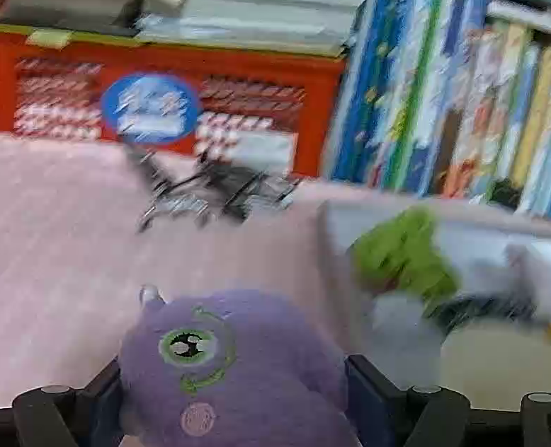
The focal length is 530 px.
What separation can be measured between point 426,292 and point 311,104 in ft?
0.822

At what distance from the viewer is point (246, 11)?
1.581 ft

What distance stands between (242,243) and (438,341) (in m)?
0.175

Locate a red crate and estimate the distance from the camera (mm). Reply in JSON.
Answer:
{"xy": [163, 95], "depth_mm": 530}

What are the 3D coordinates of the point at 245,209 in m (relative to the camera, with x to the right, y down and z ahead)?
(-0.027, -0.013, 0.469)

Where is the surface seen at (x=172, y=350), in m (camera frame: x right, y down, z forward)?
(-0.027, 0.033, 0.133)

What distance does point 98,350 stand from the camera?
0.287m

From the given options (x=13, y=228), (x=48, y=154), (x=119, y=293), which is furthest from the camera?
(x=48, y=154)

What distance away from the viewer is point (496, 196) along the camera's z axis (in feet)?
2.079

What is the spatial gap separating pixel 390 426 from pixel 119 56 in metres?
0.492

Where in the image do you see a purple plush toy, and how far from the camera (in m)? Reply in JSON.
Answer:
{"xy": [240, 393], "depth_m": 0.122}

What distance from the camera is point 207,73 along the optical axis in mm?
517

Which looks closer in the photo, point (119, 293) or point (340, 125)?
point (119, 293)

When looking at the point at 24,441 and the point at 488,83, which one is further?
the point at 488,83

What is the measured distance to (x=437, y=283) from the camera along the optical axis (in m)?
0.356

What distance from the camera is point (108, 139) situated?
55.3 cm

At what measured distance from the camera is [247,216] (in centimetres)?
46.8

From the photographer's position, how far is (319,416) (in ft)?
0.397

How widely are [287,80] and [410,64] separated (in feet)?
0.452
